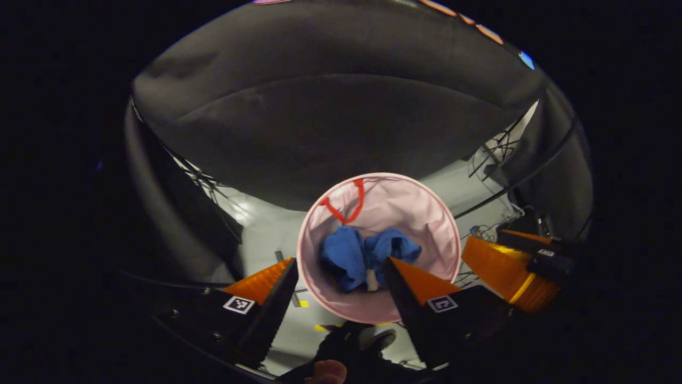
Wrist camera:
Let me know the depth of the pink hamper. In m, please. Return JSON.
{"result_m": 0.356}

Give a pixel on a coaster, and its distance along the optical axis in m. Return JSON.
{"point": null, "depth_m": null}

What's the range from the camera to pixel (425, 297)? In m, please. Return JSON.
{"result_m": 0.076}

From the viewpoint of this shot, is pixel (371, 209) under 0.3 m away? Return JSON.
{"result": false}

